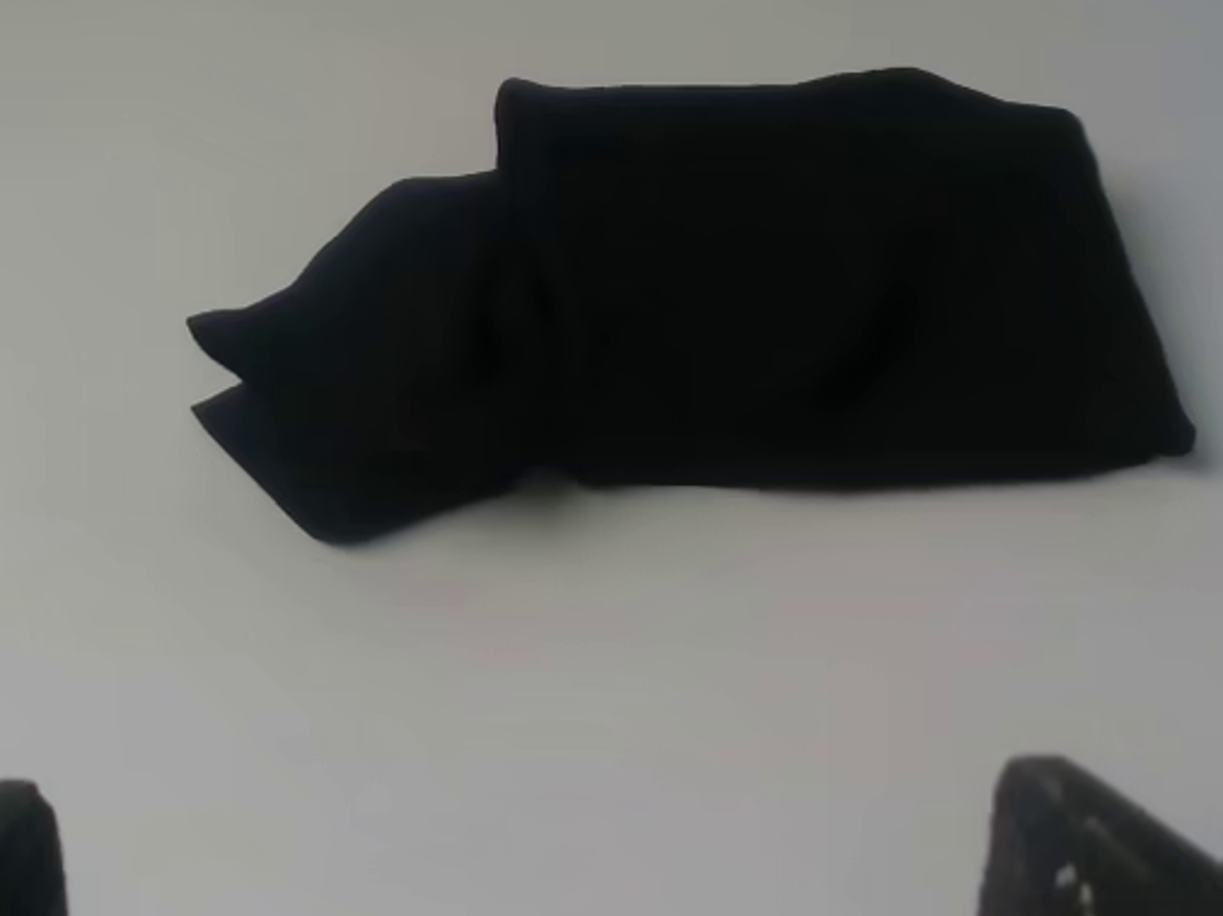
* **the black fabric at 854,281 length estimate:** 31 cm
